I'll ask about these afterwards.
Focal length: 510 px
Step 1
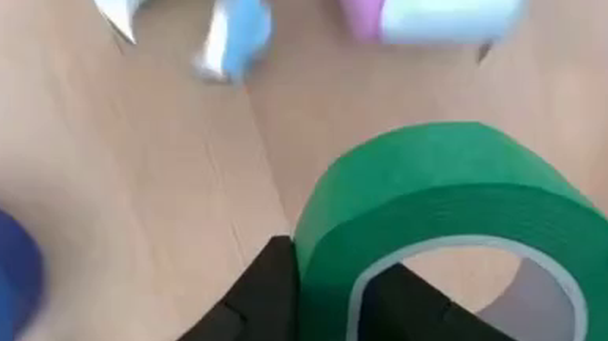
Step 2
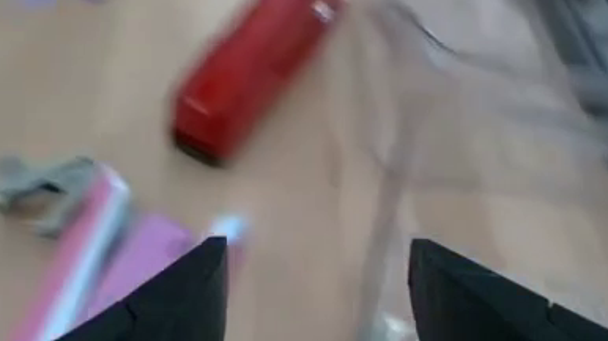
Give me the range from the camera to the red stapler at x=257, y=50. 284 mm
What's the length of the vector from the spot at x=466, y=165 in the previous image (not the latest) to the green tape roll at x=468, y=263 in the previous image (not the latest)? 113 mm
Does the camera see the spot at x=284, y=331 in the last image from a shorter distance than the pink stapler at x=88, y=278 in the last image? no
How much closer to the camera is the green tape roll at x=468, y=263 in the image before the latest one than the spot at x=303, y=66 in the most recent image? 153 mm
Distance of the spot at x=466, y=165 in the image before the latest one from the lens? 86 mm
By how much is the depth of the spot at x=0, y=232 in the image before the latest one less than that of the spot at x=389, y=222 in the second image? 137 mm
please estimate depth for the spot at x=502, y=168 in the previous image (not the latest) 85 mm
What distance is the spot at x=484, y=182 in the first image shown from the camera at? 81 mm
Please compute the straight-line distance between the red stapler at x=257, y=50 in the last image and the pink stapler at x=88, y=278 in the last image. 149 mm
